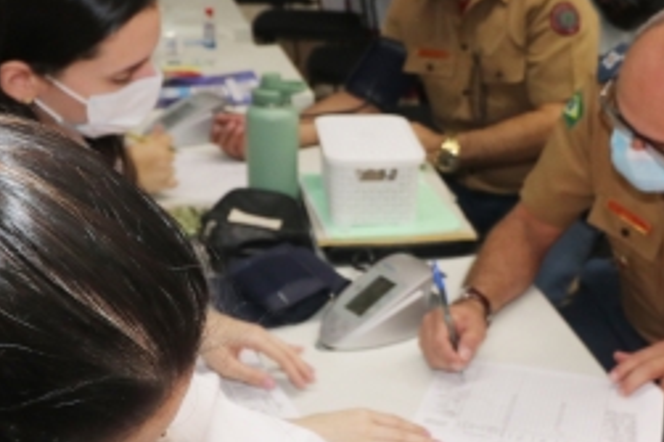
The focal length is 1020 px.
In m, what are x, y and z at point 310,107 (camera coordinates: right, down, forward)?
(-0.05, -0.30, 2.74)

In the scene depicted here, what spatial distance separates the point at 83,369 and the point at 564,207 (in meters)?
1.36

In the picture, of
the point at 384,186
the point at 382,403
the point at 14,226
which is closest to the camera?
the point at 14,226

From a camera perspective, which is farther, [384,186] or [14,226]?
[384,186]

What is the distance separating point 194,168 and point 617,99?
1042 mm

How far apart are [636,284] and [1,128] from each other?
1.44 meters

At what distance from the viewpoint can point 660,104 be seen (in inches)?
61.1

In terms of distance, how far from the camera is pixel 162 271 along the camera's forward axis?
770 mm

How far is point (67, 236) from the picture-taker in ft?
2.35

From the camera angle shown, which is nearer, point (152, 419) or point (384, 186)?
point (152, 419)

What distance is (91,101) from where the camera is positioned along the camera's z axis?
1.77m

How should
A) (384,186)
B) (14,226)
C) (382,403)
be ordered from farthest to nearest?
(384,186) > (382,403) > (14,226)

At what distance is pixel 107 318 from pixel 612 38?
324cm

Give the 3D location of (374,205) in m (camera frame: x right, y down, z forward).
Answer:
(0.08, -0.03, 1.91)

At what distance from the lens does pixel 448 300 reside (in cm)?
171

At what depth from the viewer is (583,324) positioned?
207 centimetres

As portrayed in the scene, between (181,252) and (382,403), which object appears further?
(382,403)

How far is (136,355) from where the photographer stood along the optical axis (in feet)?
2.45

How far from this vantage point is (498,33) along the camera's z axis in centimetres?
261

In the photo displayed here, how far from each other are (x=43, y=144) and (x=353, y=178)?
1124 mm

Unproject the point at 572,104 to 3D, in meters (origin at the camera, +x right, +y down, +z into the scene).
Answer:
(0.47, -0.23, 1.97)

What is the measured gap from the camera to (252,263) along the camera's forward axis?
1733 millimetres

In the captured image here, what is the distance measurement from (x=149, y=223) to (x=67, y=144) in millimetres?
85
